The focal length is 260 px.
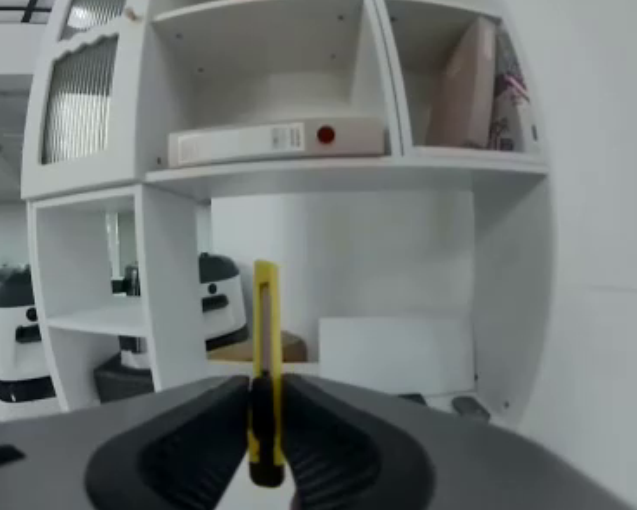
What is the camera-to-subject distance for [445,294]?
28.13 inches

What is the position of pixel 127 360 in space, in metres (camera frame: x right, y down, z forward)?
(-0.443, 0.261, 0.495)

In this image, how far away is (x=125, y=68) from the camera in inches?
12.01

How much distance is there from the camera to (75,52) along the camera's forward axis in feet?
0.958

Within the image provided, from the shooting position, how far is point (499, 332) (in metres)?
0.551

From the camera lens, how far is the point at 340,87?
0.581m

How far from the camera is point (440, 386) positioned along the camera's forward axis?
61.0 centimetres

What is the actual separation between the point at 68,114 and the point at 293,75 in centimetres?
51.3

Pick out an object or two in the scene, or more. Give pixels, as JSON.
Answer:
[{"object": "slim yellow utility knife", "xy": [262, 351]}]

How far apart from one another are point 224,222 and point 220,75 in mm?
1305

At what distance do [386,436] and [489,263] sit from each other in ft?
2.153

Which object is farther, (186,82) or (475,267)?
(475,267)

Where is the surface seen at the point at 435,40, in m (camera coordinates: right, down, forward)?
(0.268, -0.446, 0.452)

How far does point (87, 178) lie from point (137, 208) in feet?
0.367

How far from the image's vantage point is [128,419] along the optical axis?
5.6 cm

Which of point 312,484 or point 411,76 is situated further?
point 411,76

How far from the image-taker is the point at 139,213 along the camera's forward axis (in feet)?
1.134

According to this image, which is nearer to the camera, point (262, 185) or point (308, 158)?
point (308, 158)
